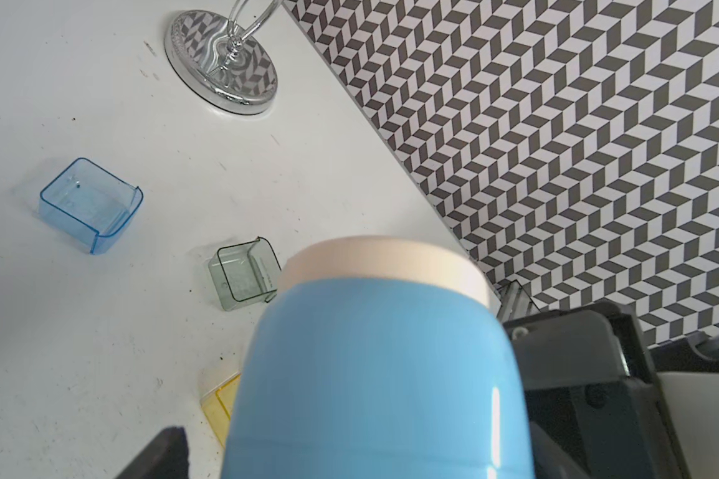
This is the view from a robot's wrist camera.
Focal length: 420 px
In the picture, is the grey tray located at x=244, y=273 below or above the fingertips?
Above
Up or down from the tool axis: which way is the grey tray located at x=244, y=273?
Down
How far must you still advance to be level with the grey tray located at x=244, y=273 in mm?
280 mm
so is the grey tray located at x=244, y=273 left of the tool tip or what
Yes
